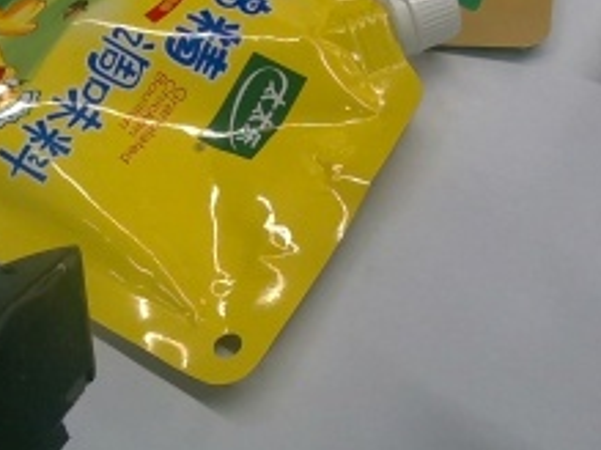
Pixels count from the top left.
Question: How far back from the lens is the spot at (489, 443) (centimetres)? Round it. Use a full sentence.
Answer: The distance between the lens and the spot at (489, 443) is 13cm.

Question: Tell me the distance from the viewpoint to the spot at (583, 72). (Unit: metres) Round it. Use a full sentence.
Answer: The spot at (583, 72) has a depth from the camera of 0.20m.

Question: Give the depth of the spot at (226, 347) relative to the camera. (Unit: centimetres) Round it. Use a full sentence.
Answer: The spot at (226, 347) lies at roughly 14cm from the camera.

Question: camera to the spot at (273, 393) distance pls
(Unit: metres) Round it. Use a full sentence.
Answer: The spot at (273, 393) appears at a camera distance of 0.14m.

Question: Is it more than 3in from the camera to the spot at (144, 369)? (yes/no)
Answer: yes

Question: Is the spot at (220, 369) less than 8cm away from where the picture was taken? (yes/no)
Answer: no

